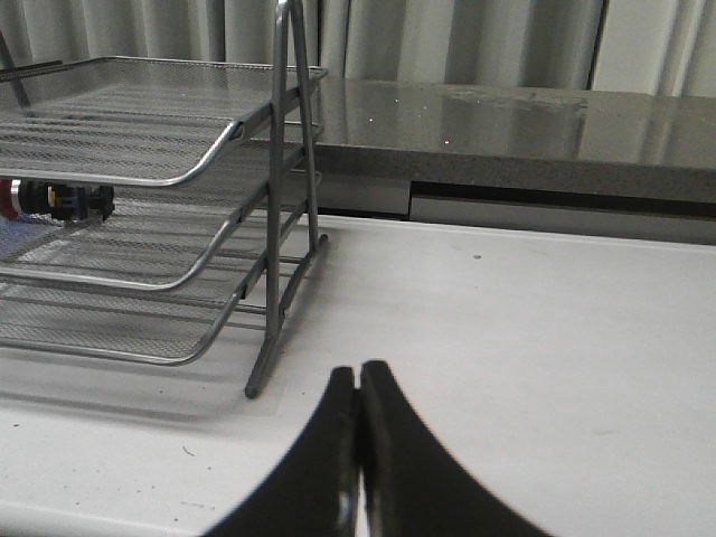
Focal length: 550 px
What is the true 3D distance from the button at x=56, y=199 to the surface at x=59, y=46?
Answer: 109.4 cm
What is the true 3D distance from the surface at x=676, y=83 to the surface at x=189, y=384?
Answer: 110.1 cm
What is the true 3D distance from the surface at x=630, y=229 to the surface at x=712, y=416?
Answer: 32.4 cm
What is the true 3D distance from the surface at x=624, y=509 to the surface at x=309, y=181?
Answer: 36.8 cm
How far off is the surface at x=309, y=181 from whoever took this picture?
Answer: 53.9 cm
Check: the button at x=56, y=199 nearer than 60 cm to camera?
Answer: yep
